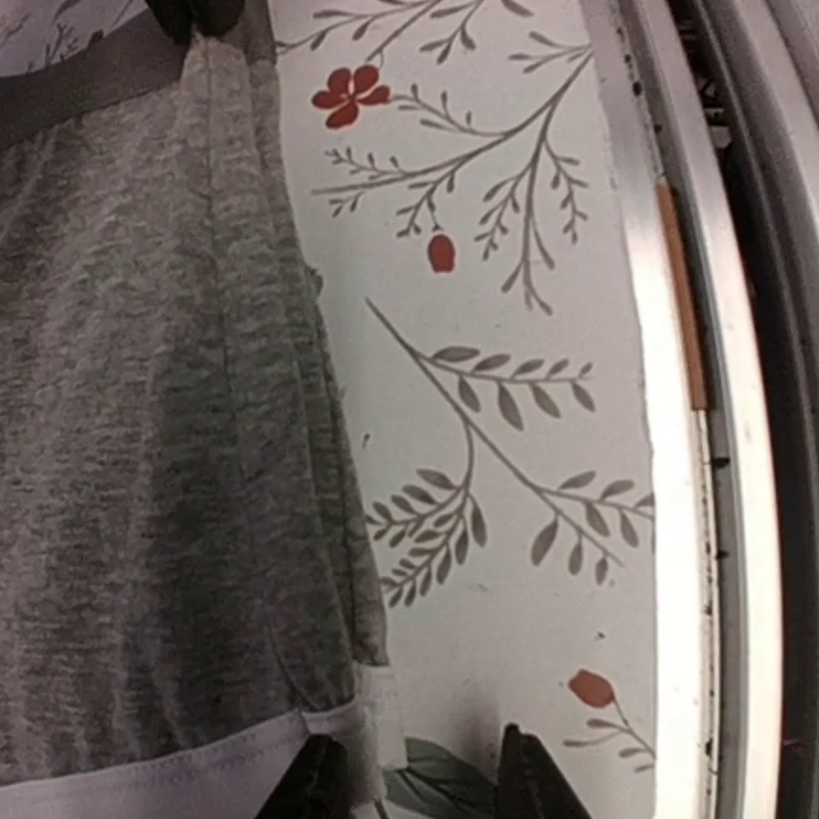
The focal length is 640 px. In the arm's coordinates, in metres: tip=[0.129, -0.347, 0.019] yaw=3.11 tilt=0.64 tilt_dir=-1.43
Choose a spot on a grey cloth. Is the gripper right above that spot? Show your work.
Grey cloth: at (96, 552)
Where the gripper would land: (432, 736)
Error right in the picture ≈ -0.066 m
Error up in the picture ≈ 0.033 m
Picture right, in the arm's axes = (cos(yaw), sin(yaw)) = (cos(3.11), sin(3.11)) = (-1.000, 0.032)
Picture up, in the arm's axes = (-sin(yaw), cos(yaw)) = (-0.032, -1.000)
Move = error right × picture right + error up × picture up = -0.066 × (-1.000, 0.032) + 0.033 × (-0.032, -1.000) = (0.065, -0.035) m
New position = tip + move = (0.129, -0.347) + (0.065, -0.035) = (0.194, -0.382) m
Length of the move = √(0.065² + (-0.035)²) = 0.074 m
Lined up (within 0.02 m)? 0.074 ≥ 0.02, so no
